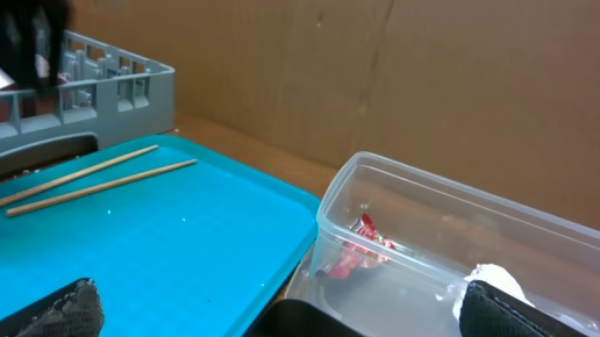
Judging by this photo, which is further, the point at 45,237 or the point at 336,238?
the point at 45,237

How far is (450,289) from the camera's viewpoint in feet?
0.896

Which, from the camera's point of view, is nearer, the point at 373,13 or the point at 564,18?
the point at 564,18

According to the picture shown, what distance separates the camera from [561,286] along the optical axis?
1.390 ft

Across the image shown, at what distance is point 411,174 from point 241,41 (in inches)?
15.28

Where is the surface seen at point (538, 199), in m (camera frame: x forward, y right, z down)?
(0.554, 0.339, 0.044)

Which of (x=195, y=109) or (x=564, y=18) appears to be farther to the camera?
(x=195, y=109)

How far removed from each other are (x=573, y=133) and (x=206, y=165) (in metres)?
0.499

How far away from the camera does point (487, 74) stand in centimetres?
52.6

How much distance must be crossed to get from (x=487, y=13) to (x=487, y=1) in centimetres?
1.4

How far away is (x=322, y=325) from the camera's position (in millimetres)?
292

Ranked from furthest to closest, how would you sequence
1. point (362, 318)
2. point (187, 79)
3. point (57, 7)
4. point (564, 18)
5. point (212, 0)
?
point (187, 79) → point (212, 0) → point (564, 18) → point (362, 318) → point (57, 7)

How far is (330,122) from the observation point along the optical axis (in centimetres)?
63.7

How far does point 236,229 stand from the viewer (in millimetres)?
427

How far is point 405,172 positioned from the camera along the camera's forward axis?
1.423ft

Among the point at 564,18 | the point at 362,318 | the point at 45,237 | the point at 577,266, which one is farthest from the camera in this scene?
the point at 564,18

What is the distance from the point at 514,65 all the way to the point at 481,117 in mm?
79

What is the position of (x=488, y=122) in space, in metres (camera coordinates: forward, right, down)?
(0.546, 0.266, -0.065)

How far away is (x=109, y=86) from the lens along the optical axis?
494 mm

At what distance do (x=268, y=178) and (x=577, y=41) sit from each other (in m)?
0.425

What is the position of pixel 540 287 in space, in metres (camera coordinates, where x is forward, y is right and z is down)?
(0.432, 0.265, 0.132)

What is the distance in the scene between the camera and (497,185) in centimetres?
57.0

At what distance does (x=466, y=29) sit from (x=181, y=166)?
0.433 m
